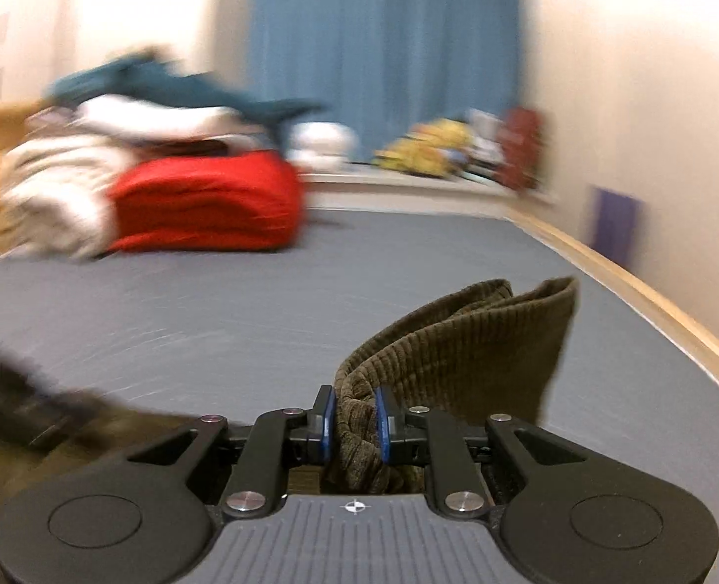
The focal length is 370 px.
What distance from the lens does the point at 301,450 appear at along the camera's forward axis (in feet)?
0.29

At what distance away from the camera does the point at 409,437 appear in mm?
88

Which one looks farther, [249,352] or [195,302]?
[195,302]

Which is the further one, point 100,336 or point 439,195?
point 439,195

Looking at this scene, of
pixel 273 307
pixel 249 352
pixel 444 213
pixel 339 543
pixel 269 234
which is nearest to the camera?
pixel 339 543

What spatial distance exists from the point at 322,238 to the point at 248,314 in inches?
19.01

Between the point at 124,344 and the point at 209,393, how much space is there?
19.8 cm

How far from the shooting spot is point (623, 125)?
3.798 ft

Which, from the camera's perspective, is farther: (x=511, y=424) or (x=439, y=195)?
(x=439, y=195)

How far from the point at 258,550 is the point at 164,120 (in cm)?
114.3

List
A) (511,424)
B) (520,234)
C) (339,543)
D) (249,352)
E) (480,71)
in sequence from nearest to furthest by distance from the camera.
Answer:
1. (339,543)
2. (511,424)
3. (249,352)
4. (520,234)
5. (480,71)

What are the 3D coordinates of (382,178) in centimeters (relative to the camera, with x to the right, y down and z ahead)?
(9.2, -45.2, 143.1)

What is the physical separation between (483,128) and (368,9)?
3.272 ft

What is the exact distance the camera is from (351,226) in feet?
3.86

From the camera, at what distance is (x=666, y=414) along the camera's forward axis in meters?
0.35

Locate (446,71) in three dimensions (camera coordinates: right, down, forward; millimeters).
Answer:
(505, -1302, 1860)

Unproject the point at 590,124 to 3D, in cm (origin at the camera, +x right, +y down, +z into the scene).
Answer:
(103.6, -76.6, 130.9)

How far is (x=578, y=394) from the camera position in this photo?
0.41 m

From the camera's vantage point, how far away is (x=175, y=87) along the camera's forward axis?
98.6 cm

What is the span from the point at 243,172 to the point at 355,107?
1.32 m

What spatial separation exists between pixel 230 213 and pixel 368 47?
1.58m

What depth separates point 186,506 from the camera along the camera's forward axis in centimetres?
5.1

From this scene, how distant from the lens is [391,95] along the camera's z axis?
1912 millimetres
